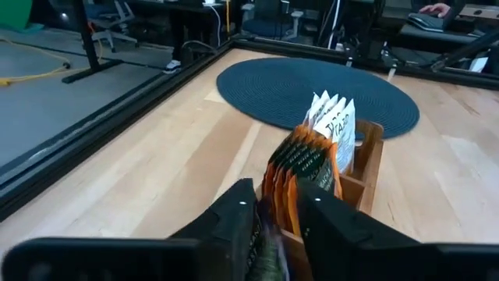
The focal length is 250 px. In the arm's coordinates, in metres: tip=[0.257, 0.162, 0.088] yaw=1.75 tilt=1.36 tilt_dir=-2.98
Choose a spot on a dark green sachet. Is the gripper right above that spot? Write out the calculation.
Dark green sachet: at (267, 246)
Going straight down, the gripper lands at: (264, 247)
Gap right in the image ≈ 0.002 m
Gap up in the image ≈ 0.001 m
Image right, in the arm's axes = (cos(yaw), sin(yaw)) = (cos(1.75), sin(1.75)) = (-0.178, 0.984)
Image up, in the arm's axes = (-sin(yaw), cos(yaw)) = (-0.984, -0.178)
Move = gap right · image right + gap up · image up = 0.002 · (-0.178, 0.984) + 0.001 · (-0.984, -0.178) = (-0.001, 0.002) m
Target = tip + move = (0.257, 0.162) + (-0.001, 0.002) = (0.256, 0.164) m
Length of the move = √((-0.001)² + 0.002²) = 0.002 m
Lined up (within 0.02 m)? 0.002 < 0.02, so yes
